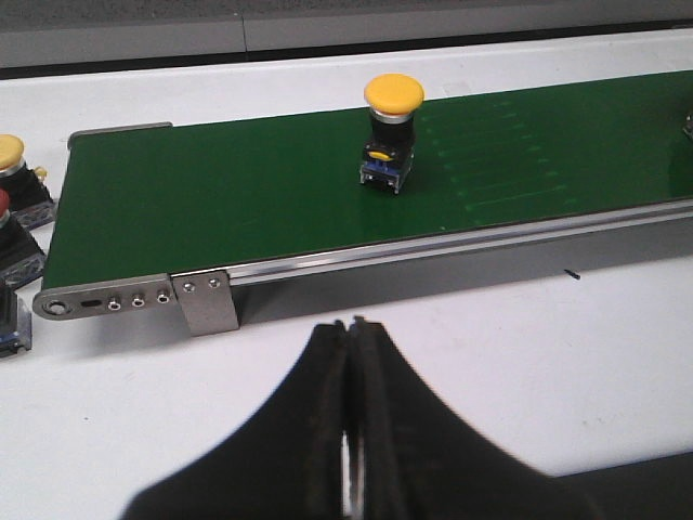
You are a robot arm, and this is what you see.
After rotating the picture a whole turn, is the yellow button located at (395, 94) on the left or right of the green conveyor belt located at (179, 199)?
Right.

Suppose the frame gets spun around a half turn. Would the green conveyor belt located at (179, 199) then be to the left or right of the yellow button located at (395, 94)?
Right.

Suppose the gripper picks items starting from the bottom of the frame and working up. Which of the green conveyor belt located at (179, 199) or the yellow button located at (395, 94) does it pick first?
The green conveyor belt.

